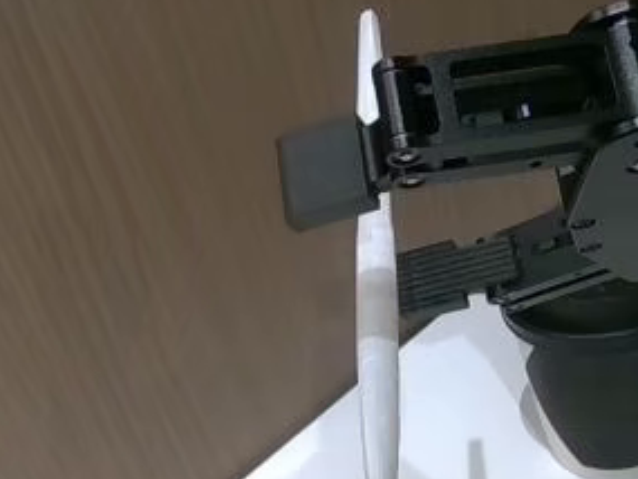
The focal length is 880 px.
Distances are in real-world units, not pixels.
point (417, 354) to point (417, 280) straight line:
29.4 centimetres
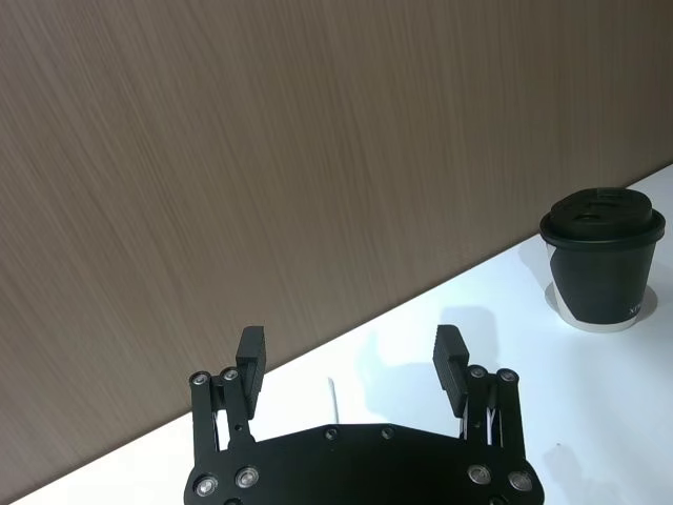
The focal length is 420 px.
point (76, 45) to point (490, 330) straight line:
41.5 centimetres
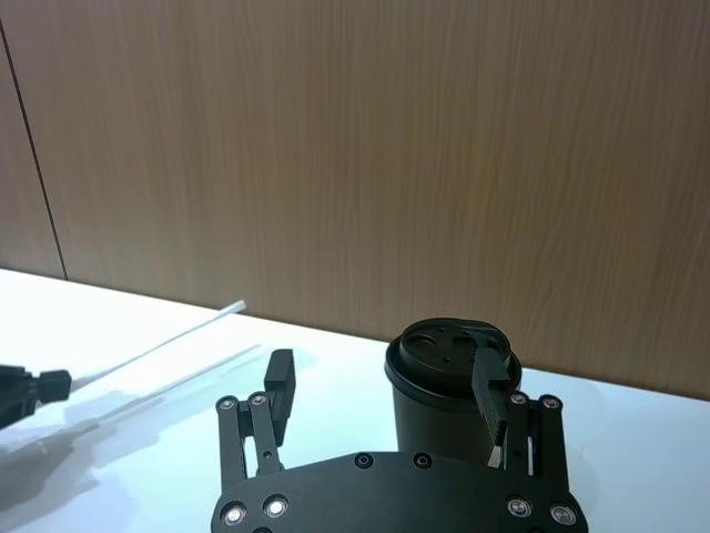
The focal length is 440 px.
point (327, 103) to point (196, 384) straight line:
29.8 centimetres
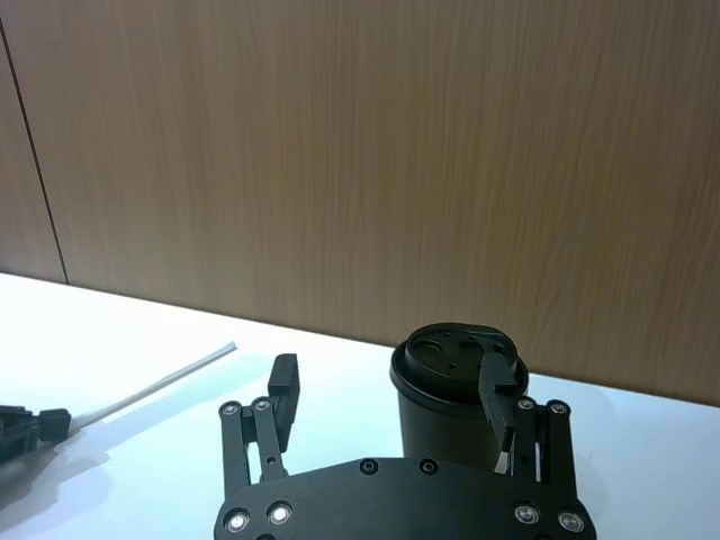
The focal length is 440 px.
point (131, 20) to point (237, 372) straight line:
37.7 centimetres
